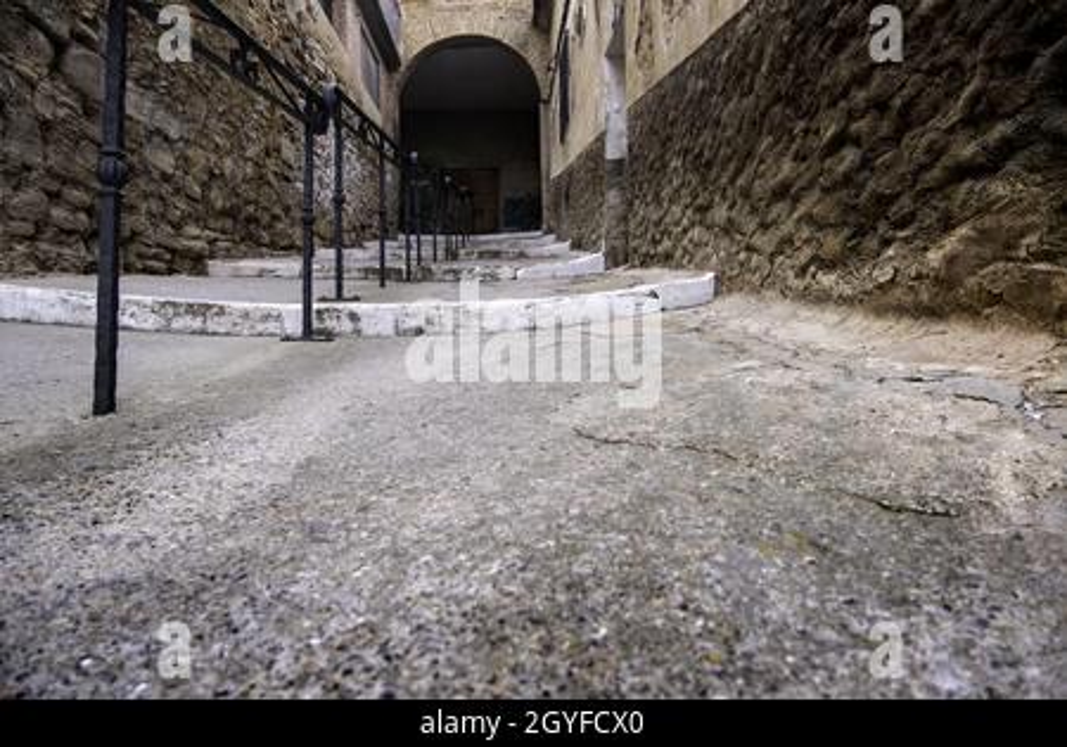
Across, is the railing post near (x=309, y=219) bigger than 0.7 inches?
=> yes
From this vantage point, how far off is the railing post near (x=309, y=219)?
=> 269.5 centimeters
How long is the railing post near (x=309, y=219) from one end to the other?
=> 90.7 centimeters
